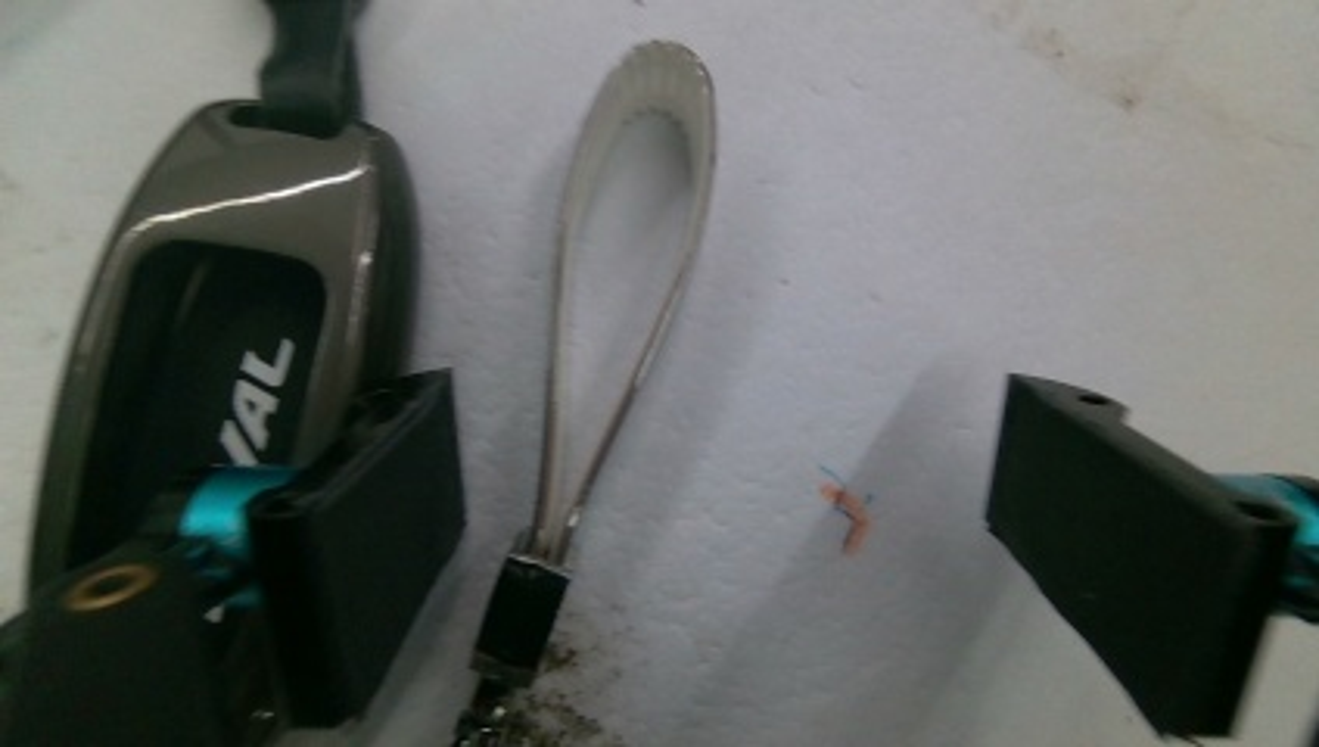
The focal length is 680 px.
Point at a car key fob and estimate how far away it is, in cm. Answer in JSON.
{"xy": [244, 315], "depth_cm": 9.1}
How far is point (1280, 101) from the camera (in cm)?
12.4
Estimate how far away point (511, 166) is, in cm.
11.1
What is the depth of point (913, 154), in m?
0.116
